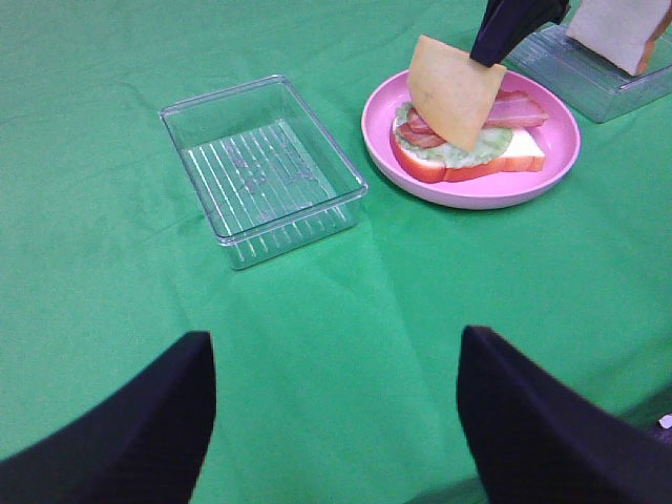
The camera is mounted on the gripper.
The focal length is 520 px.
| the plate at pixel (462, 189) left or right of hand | right |
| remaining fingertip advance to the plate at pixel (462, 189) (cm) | 37.0 |
